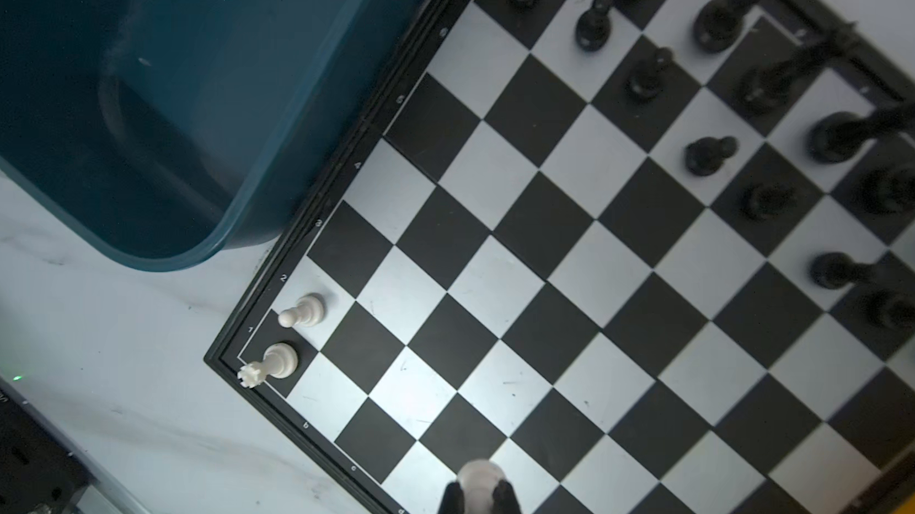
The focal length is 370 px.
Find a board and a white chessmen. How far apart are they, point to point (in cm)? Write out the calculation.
Board: pixel (571, 324), depth ≈ 18.6 cm
White chessmen: pixel (277, 366), depth ≈ 19.8 cm
Difference in the image plane ≈ 15.5 cm
Depth difference = 19.8 − 18.6 = 1.2 cm
Straight-line distance = √(difference in the image plane² + depth difference²) = √(15.5² + 1.2²) = 15.5 cm
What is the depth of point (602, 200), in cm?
17.8
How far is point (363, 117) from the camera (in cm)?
18.6
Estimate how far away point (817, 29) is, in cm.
16.0
